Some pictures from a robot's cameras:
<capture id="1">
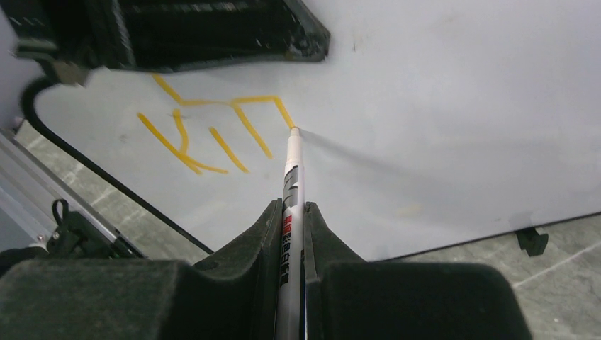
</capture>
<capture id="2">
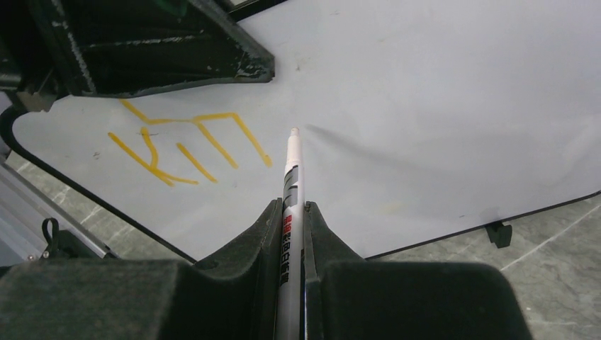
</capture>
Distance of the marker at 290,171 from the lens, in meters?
0.153 m
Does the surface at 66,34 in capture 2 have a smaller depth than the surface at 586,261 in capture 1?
yes
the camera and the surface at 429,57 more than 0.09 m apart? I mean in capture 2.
yes
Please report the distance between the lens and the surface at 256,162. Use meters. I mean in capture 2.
0.211 m
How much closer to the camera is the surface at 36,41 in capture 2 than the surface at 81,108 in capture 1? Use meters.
0.044 m
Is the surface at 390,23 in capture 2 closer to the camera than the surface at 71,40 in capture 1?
no
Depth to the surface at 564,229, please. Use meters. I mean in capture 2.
0.338 m
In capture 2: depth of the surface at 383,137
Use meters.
0.211 m
